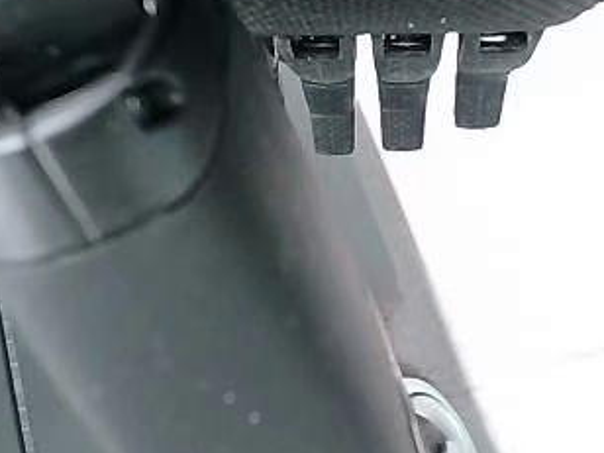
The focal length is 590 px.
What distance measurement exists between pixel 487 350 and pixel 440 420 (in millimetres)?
78

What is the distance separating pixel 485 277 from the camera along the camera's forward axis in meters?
0.55

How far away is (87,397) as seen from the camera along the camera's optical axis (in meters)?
0.07

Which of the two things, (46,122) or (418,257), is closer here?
(46,122)

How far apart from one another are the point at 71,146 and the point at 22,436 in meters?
0.26

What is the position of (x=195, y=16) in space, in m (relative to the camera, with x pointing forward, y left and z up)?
(0.060, 0.011, 0.022)

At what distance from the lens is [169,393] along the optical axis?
2.77 inches

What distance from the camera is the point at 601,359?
49.4 cm

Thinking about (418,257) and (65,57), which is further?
(418,257)

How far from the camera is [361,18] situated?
0.265ft

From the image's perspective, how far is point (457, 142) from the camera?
57.8cm

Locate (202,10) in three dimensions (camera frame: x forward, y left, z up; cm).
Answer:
(6.1, 1.1, 2.3)

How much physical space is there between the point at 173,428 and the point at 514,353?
514mm

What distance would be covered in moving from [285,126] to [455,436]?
1.747ft

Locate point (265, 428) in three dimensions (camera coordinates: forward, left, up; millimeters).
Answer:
(76, 5, -26)

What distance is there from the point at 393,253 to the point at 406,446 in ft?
1.71

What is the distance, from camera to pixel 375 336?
88mm

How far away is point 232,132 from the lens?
0.208 feet

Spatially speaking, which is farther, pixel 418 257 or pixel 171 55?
pixel 418 257

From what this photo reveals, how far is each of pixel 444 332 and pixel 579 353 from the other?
124mm

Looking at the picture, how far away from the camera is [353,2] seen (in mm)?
74
